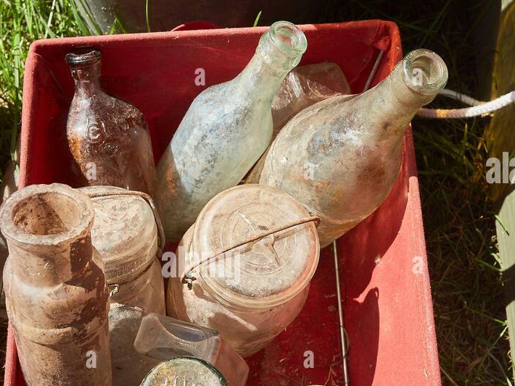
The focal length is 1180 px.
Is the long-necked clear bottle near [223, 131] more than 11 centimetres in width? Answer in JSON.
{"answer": false}
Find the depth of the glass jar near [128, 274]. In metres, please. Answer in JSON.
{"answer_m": 0.787}
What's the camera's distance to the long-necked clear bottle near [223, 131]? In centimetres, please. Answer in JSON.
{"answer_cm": 84.2}
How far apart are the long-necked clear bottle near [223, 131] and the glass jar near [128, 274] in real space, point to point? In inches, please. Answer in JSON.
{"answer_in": 5.3}
